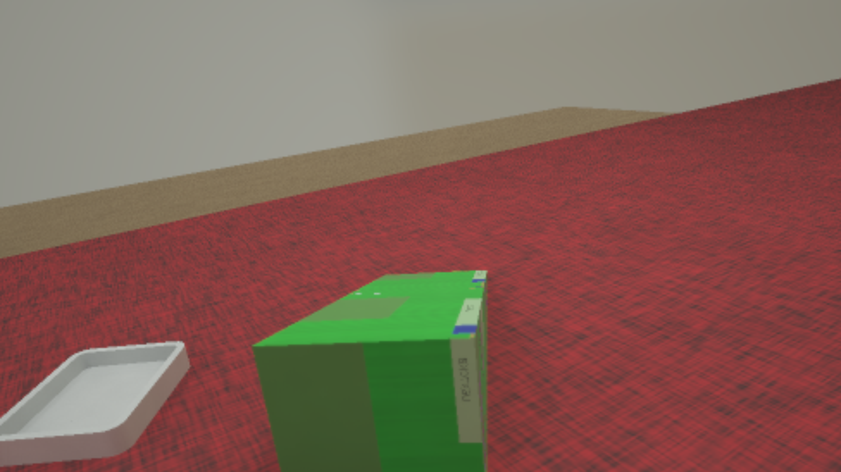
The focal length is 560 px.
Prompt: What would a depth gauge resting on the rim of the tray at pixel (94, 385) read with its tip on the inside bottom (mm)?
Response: 8

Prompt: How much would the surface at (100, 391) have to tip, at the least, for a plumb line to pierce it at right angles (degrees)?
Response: 0

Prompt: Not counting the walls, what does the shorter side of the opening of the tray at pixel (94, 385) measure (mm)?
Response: 47

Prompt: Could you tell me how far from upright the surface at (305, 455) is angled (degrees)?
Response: 0

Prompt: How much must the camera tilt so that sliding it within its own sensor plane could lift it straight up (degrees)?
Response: 19

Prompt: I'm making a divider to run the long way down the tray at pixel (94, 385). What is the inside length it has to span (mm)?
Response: 61

